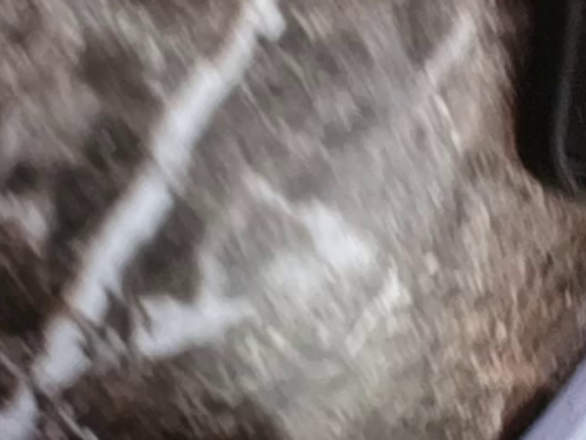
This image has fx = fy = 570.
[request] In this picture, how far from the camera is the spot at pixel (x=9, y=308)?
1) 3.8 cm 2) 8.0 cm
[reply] 2)
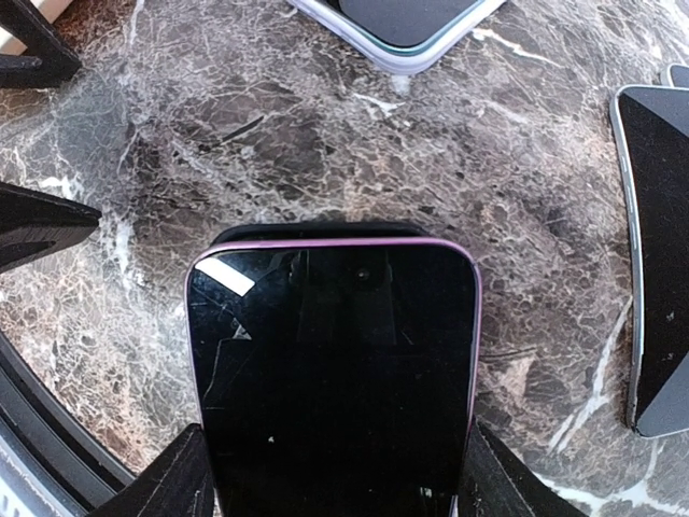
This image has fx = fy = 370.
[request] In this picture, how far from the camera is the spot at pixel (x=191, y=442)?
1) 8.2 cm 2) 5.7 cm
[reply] 1)
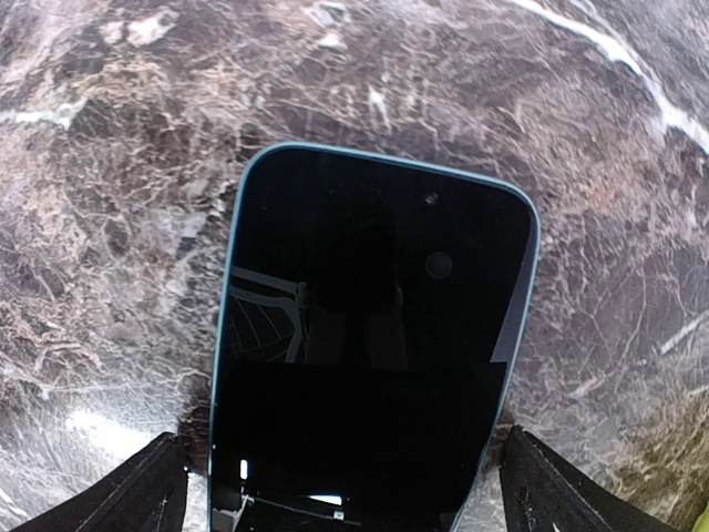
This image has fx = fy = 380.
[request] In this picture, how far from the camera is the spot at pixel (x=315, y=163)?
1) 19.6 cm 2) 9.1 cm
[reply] 2)
